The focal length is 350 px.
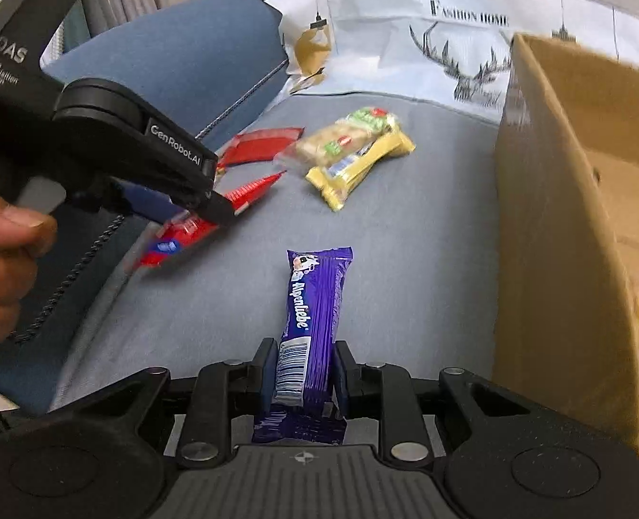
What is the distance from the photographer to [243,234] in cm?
27.4

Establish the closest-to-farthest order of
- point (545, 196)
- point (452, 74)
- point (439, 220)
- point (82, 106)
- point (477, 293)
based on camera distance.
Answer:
1. point (82, 106)
2. point (545, 196)
3. point (477, 293)
4. point (439, 220)
5. point (452, 74)

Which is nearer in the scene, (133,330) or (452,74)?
(133,330)

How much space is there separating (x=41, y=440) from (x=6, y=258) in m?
0.10

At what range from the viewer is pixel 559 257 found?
0.381 ft

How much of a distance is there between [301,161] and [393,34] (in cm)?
32.2

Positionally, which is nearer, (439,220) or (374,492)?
(374,492)

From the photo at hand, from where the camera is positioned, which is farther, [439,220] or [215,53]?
[215,53]

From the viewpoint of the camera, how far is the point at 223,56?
1.197ft

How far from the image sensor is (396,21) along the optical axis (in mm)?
446

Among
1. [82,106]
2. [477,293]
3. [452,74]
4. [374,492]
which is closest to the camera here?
[374,492]

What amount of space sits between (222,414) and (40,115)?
11.6 centimetres

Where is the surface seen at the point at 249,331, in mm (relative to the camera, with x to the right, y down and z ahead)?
(-43, 44, 212)

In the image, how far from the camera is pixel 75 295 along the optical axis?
0.699 ft

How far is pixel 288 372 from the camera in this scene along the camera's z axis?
0.401 ft

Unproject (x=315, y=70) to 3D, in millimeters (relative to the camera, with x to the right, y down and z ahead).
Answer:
(-4, -289, 493)

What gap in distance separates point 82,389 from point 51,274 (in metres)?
0.08

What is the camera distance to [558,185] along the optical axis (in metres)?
0.12

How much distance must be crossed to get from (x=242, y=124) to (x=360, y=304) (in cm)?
31.7

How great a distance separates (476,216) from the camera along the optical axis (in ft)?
0.85

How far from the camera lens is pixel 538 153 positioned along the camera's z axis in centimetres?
14.4

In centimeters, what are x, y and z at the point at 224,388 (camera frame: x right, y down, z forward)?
(-2.3, 3.1, 8.1)

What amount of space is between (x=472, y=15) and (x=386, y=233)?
0.42 m
